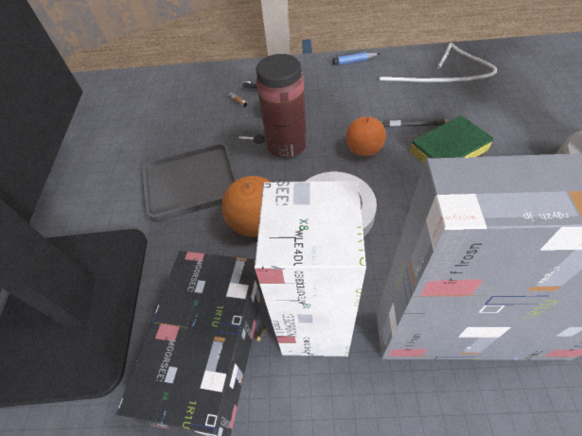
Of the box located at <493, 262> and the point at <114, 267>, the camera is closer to the box located at <493, 262>.
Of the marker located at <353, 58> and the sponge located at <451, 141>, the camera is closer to the sponge.
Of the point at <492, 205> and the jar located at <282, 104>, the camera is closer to the point at <492, 205>.
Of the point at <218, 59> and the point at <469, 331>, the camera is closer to the point at <469, 331>.
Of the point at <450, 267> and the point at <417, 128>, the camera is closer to the point at <450, 267>.
